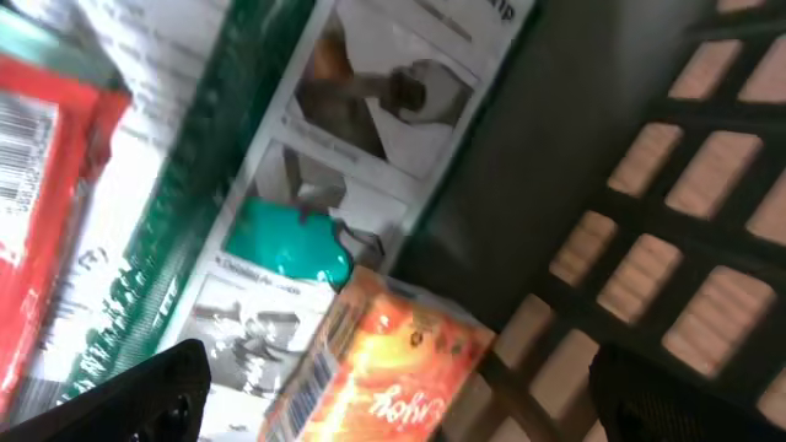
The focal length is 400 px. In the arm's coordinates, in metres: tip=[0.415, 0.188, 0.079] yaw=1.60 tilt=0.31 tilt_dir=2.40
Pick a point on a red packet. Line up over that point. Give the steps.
Red packet: at (49, 210)
Where the gripper would land: (374, 315)
Gap right in the picture ≈ -0.085 m
Gap up in the picture ≈ 0.032 m
Picture right, in the arm's axes = (cos(yaw), sin(yaw)) = (cos(1.60), sin(1.60)) = (-0.029, 1.000)
Picture up, in the arm's axes = (-sin(yaw), cos(yaw)) = (-1.000, -0.029)
Move = gap right · picture right + gap up · picture up = -0.085 · (-0.029, 1.000) + 0.032 · (-1.000, -0.029) = (-0.030, -0.086) m
Goal = tip + move = (0.415, 0.188) + (-0.030, -0.086) = (0.385, 0.102) m
Distance to move = √((-0.030)² + (-0.086)²) = 0.091 m
Already lined up (within 0.02 m)? 0.091 ≥ 0.02, so no
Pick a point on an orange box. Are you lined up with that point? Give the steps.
Orange box: at (392, 366)
Where the gripper would land: (374, 315)
Gap right in the picture ≈ 0.006 m
Gap up in the picture ≈ -0.018 m
Picture right, in the arm's axes = (cos(yaw), sin(yaw)) = (cos(1.60), sin(1.60)) = (-0.029, 1.000)
Picture up, in the arm's axes = (-sin(yaw), cos(yaw)) = (-1.000, -0.029)
Move = gap right · picture right + gap up · picture up = 0.006 · (-0.029, 1.000) + (-0.018) · (-1.000, -0.029) = (0.018, 0.007) m
Goal = tip + move = (0.415, 0.188) + (0.018, 0.007) = (0.433, 0.195) m
Distance to move = √(0.018² + 0.007²) = 0.019 m
Lined up (within 0.02 m)? 0.019 < 0.02, so yes
